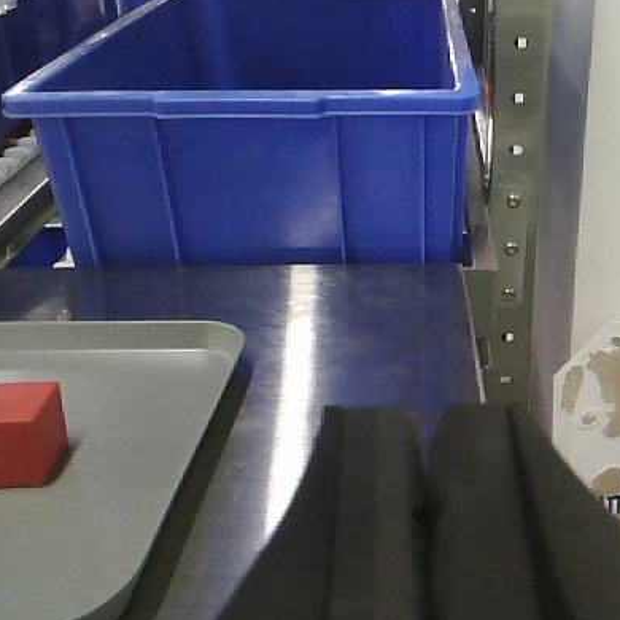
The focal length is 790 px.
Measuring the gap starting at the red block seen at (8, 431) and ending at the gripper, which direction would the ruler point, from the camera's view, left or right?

Right.

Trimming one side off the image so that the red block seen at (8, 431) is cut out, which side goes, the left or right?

Left.

